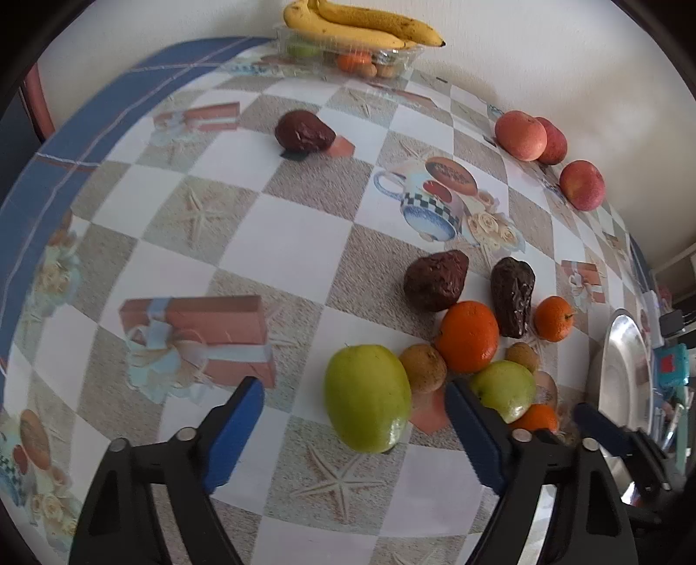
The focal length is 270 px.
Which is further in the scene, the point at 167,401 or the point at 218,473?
the point at 167,401

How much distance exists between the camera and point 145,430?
10.0 cm

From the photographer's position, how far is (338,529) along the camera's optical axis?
0.353 feet

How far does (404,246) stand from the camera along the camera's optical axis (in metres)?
0.17

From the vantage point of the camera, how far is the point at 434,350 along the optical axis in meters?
0.13

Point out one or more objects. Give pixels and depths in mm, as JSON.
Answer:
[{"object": "green fruit", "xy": [368, 398], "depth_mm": 100}, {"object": "checked tablecloth", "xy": [283, 244], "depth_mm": 152}, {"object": "lone dark fruit", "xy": [305, 133], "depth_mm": 156}]

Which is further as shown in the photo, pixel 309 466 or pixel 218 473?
pixel 309 466

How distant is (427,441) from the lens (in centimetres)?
13.3

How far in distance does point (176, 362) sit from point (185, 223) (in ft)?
0.29

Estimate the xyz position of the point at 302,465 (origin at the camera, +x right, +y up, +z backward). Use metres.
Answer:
(-0.025, -0.081, -0.117)

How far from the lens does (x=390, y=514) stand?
0.379ft

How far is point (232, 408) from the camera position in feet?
0.26

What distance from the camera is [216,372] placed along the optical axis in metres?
0.12

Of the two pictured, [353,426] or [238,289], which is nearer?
[353,426]

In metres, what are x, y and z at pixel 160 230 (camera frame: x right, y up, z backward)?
(-0.124, 0.049, -0.136)

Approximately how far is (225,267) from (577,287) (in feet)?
1.06

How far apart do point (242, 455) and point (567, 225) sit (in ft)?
1.25

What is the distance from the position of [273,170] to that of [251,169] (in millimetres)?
17
